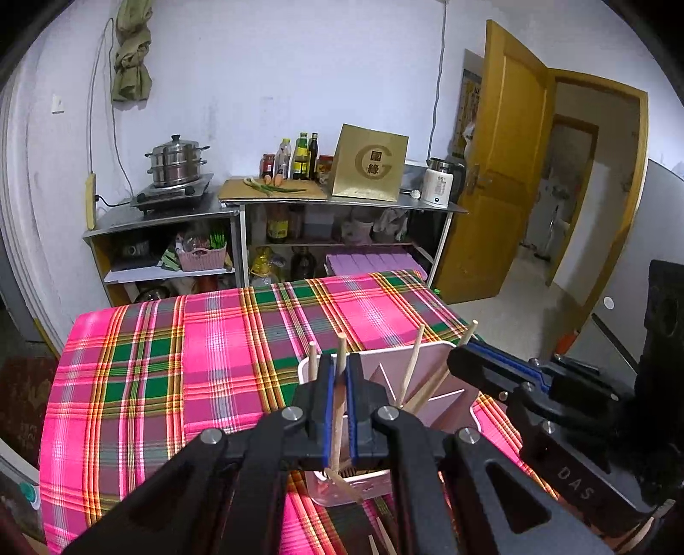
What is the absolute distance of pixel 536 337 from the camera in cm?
155.2

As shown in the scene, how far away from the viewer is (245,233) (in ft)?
3.31

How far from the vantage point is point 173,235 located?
0.99 metres

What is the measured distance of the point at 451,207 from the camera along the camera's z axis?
1178 mm

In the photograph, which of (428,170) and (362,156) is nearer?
(362,156)

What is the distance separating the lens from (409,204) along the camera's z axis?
111.3cm

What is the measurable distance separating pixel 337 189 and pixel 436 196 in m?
0.48

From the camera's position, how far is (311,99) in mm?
1089

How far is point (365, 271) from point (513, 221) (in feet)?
3.80

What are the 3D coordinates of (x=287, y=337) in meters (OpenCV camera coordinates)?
(-0.079, 0.068, 0.401)

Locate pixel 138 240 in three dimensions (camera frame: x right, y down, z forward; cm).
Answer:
(-90.5, -23.8, 92.2)

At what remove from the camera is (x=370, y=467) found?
0.07m

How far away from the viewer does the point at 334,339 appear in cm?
41.1

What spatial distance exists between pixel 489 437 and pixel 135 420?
467mm

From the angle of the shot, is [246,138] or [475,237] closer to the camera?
[246,138]

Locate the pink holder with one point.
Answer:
(428, 354)

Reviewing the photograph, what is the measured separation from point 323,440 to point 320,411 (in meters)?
0.01
